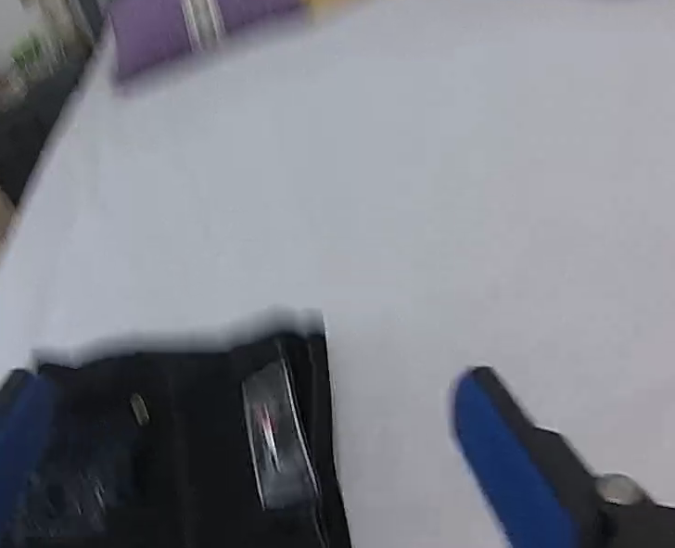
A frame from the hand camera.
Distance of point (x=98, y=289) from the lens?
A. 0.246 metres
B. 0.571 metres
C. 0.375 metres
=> B. 0.571 metres
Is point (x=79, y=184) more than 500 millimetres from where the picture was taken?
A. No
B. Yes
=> B. Yes
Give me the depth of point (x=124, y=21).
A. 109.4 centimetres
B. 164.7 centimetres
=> A. 109.4 centimetres
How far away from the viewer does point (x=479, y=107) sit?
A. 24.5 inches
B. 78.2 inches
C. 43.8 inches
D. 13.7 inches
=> A. 24.5 inches
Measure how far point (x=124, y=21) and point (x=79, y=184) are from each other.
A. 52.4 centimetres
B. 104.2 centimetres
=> A. 52.4 centimetres
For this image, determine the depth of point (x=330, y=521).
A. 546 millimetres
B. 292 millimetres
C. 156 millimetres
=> B. 292 millimetres
